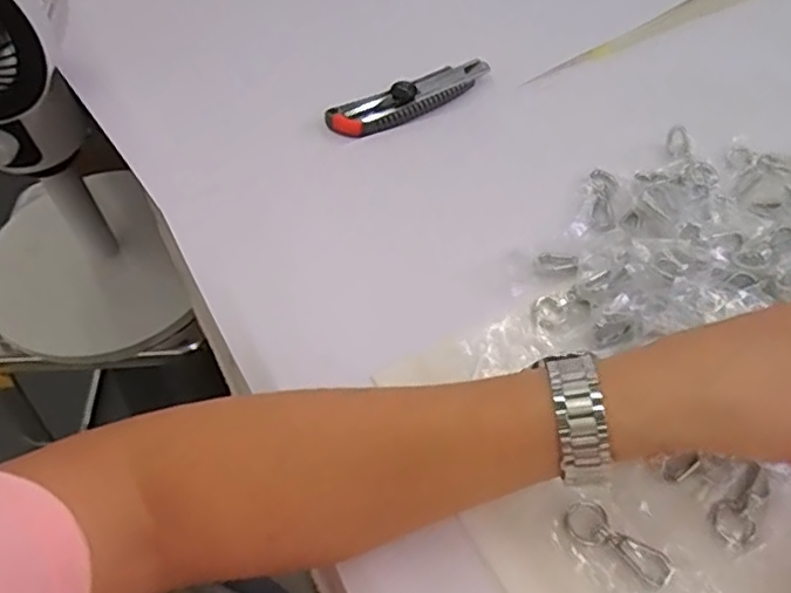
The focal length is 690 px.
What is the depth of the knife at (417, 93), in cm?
57.2
